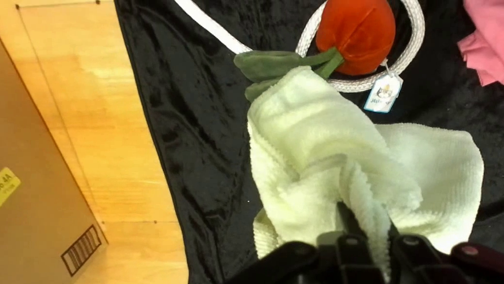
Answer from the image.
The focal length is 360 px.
Suppose the robot wants the white tag @ (388, 84) to leave its view as fast as possible. Should it rotate the camera left or right?
Answer:
left
Where, left or right, would the white cloth @ (363, 152) be in a left-right mirrored copy of the picture?
Answer:
left
